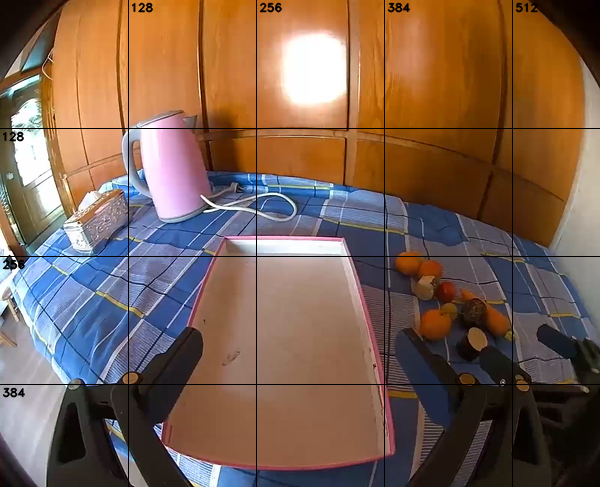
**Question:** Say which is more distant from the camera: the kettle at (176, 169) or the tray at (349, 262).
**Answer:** kettle

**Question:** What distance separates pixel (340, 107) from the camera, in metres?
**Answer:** 0.429

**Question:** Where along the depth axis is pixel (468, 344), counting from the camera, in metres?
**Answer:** 0.200

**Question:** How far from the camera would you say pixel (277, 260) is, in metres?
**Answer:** 0.345

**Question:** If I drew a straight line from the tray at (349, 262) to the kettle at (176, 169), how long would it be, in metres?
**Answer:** 0.385

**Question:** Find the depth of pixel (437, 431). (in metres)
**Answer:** 0.146

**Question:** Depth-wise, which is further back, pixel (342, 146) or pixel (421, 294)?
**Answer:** pixel (342, 146)

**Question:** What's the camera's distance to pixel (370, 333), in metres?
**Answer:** 0.216

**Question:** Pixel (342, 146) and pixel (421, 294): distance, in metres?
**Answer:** 0.382

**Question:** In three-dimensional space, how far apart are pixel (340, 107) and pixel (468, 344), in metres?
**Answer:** 0.508

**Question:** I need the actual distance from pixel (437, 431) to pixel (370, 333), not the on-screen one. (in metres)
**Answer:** 0.131

